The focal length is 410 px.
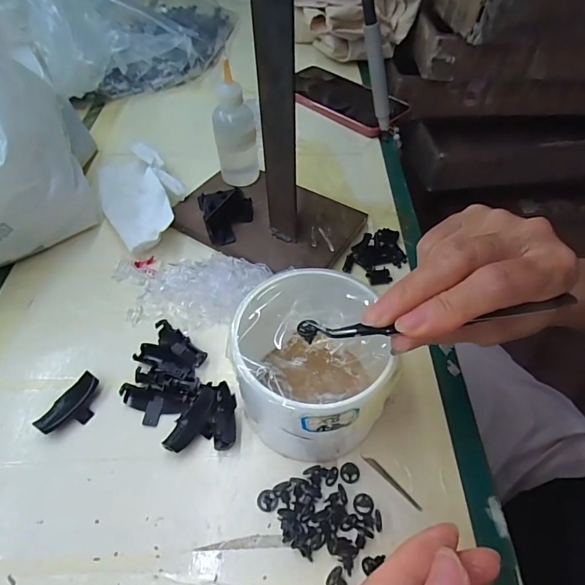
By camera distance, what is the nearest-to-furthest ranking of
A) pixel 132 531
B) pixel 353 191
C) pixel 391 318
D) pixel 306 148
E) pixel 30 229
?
pixel 391 318, pixel 132 531, pixel 30 229, pixel 353 191, pixel 306 148

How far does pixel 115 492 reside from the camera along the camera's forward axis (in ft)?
0.751

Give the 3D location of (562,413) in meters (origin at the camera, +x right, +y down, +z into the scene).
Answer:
(0.269, 0.121, 0.413)

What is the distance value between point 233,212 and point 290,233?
0.056 meters

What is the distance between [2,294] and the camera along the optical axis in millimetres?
316

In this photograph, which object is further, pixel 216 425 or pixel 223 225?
pixel 223 225

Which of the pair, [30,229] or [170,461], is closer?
[170,461]

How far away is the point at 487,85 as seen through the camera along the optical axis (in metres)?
0.519

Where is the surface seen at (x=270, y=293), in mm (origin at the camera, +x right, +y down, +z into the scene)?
(-12, 1, 226)

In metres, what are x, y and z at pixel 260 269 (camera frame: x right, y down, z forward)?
(-0.024, -0.017, 0.315)

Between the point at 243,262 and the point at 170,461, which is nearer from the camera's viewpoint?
the point at 170,461

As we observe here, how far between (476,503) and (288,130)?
0.246m

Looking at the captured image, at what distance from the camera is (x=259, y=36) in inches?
9.06

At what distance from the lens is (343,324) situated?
0.711ft

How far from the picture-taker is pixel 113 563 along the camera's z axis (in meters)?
0.208

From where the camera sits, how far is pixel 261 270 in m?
0.314

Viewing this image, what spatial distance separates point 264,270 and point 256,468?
0.464 feet

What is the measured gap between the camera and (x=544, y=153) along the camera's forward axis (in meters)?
0.526

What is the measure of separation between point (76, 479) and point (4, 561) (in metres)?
0.046

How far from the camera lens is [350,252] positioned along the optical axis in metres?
0.336

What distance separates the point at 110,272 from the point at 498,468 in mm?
388

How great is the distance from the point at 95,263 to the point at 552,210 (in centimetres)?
64.9

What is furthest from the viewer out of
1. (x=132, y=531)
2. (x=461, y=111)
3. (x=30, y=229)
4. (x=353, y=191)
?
(x=461, y=111)
